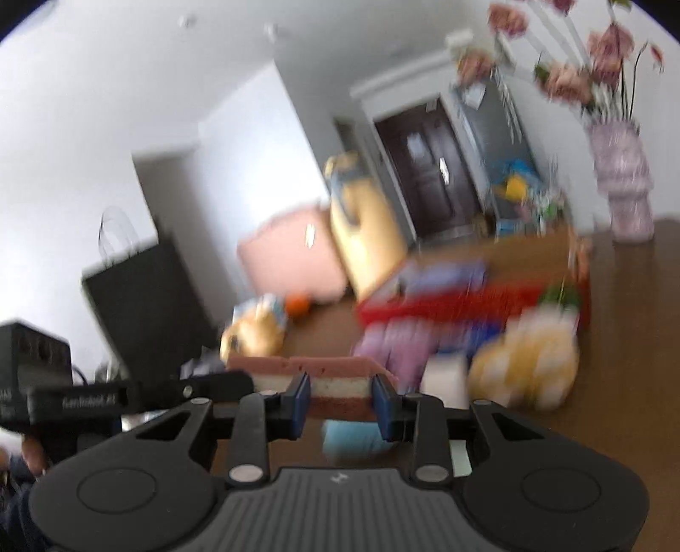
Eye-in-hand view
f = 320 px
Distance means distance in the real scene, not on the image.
How far do you reckon the point at (x=539, y=79) is from the point at (x=375, y=315)?
Answer:
About 52.2 cm.
The point at (x=256, y=61) farther than the point at (x=322, y=246) by?
Answer:
About 159.9 cm.
From the camera's point of view, which is nearer: the point at (x=523, y=547) or the point at (x=375, y=315)?
Answer:
The point at (x=523, y=547).
How far back from the lens is the point at (x=539, y=79)?
Answer:
About 36.7 cm.
Length of the straight line joining the point at (x=322, y=246) and the point at (x=523, y=547)?
Answer:
About 74.1 cm.
